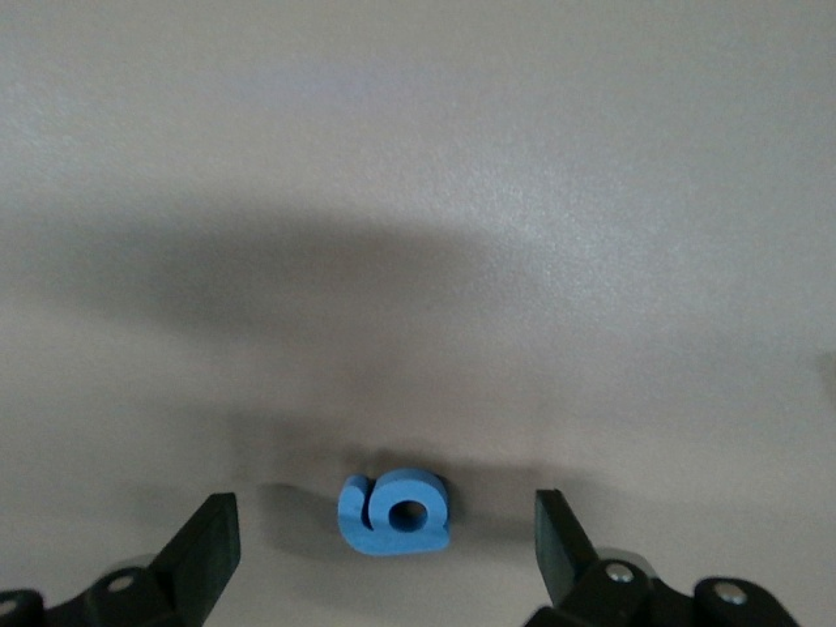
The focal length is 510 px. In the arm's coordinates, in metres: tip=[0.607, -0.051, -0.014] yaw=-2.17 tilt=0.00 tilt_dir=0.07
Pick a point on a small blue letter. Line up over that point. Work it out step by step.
Small blue letter: at (393, 512)
Going straight down, the gripper lands at: (387, 499)
Error right in the image ~ 0.001 m
Error up in the image ~ 0.000 m
Image right, in the arm's axes = (cos(yaw), sin(yaw)) = (cos(-2.17), sin(-2.17)) = (-0.564, -0.826)
Image up, in the arm's axes = (-sin(yaw), cos(yaw)) = (0.826, -0.564)
Move = error right * image right + error up * image up = 0.001 * (-0.564, -0.826) + 0.000 * (0.826, -0.564) = (-0.001, -0.001) m
New position = tip + move = (0.607, -0.051) + (-0.001, -0.001) = (0.606, -0.052) m
Length of the move = sqrt((-0.001)**2 + (-0.001)**2) = 0.001 m
Already lined up (within 0.02 m)? 0.001 < 0.02, so yes
